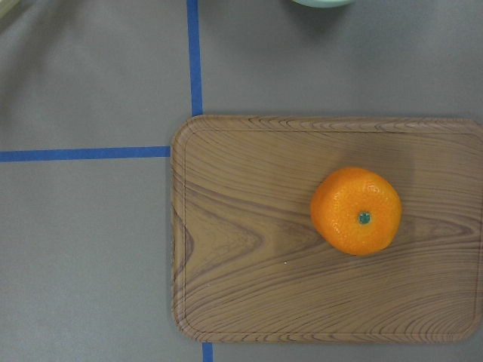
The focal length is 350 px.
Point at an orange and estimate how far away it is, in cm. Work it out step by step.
Location: (356, 209)
Opposite edges: (315, 190), (396, 231)
Apparent span = sqrt((396 - 315)^2 + (231 - 190)^2) = 91 px
Actual span: about 7.2 cm
Depth = focal length * actual span / apparent span = 350 * 7.2 / 91 = 27.7 cm
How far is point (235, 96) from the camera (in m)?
0.33
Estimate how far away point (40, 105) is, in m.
0.33
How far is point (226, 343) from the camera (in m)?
0.34
